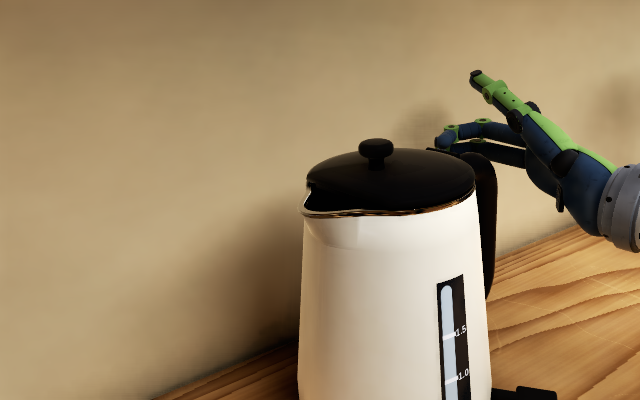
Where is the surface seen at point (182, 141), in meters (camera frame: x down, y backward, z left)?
(-0.046, -0.441, 0.109)

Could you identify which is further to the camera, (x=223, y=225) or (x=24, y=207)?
(x=223, y=225)

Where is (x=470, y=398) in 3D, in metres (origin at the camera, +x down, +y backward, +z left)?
(0.140, -0.393, -0.106)

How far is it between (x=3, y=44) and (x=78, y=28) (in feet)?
0.16

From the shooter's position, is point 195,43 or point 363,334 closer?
point 363,334

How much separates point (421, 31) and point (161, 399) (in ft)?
1.35

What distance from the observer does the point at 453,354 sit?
37.5 cm

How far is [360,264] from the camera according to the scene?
14.00 inches

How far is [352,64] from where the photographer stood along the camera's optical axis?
50.4 centimetres

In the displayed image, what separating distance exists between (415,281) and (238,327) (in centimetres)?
22.5

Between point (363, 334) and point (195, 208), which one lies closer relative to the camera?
point (363, 334)

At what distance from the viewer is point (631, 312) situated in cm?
56.2

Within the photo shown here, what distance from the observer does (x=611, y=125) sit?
74.7 centimetres

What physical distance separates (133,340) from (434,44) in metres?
0.39

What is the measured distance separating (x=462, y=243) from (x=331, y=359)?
0.12 meters

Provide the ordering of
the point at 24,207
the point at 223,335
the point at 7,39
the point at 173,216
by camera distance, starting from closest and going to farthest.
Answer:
the point at 7,39, the point at 24,207, the point at 173,216, the point at 223,335

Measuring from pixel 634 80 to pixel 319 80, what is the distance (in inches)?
19.54

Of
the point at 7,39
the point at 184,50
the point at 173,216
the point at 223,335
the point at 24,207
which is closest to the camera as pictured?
the point at 7,39

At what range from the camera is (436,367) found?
14.67 inches

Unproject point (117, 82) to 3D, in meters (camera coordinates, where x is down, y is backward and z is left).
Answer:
(-0.085, -0.403, 0.146)

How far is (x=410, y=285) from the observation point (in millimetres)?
354

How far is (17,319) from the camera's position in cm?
41.2

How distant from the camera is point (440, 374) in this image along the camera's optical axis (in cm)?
37.5
